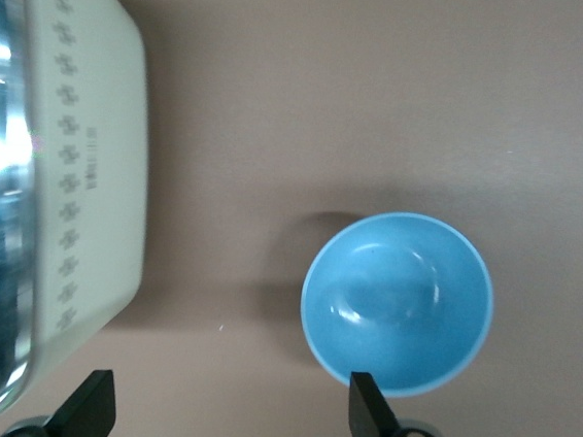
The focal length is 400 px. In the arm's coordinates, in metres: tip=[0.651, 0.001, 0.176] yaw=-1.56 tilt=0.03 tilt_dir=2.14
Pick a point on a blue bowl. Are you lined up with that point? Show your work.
Blue bowl: at (399, 294)
Going straight down, the gripper lands at: (249, 295)
Offset right in the picture ~ 0.124 m
Offset up in the picture ~ 0.003 m
Picture right, in the arm's axes = (cos(yaw), sin(yaw)) = (cos(-1.56), sin(-1.56)) = (0.011, -1.000)
Picture up, in the arm's axes = (-sin(yaw), cos(yaw)) = (1.000, 0.011)
Move = offset right * picture right + offset up * picture up = 0.124 * (0.011, -1.000) + 0.003 * (1.000, 0.011) = (0.004, -0.124) m
Goal = tip + move = (0.651, 0.001) + (0.004, -0.124) = (0.655, -0.123) m
Length of the move = sqrt(0.004**2 + (-0.124)**2) = 0.124 m
Lined up (within 0.02 m)? 0.124 >= 0.02, so no
